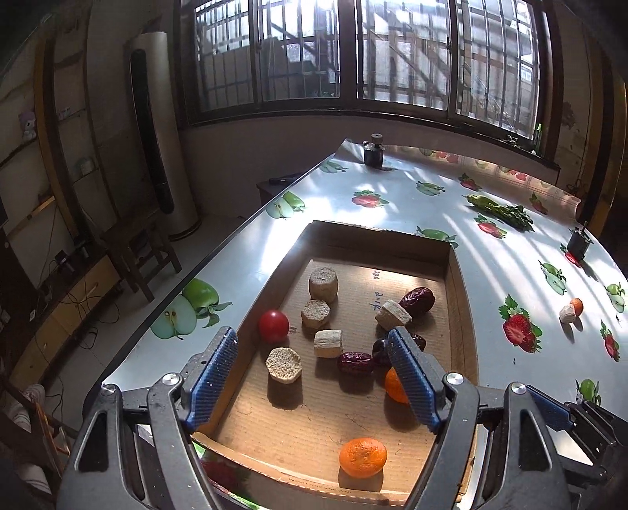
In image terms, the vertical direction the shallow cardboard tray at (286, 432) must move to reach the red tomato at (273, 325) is up.
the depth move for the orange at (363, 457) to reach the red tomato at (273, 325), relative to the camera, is farther
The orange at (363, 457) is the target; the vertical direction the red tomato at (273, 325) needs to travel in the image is down.
